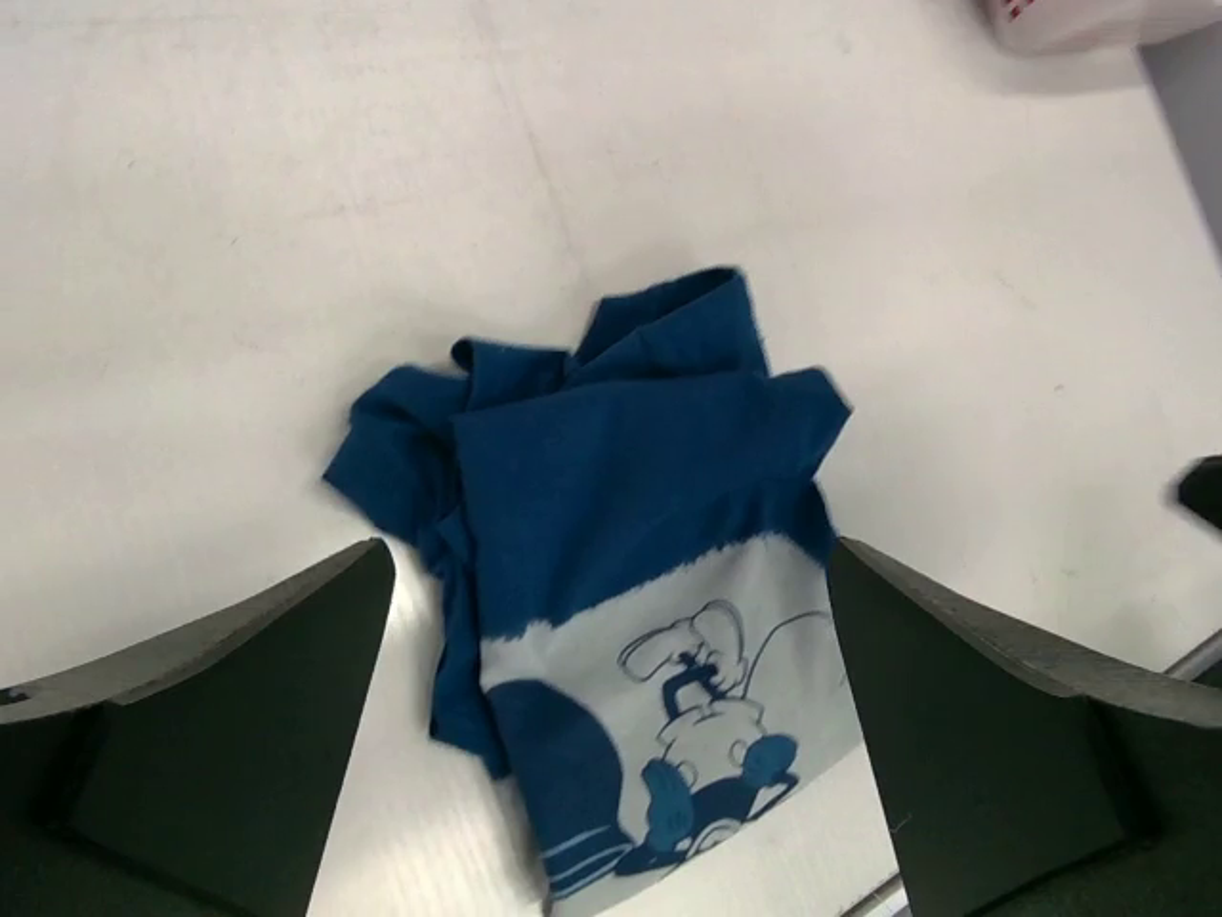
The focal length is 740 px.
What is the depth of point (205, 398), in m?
0.27
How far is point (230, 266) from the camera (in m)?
0.28
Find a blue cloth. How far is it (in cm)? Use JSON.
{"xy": [554, 478], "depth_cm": 26.7}
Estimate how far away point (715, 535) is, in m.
0.29
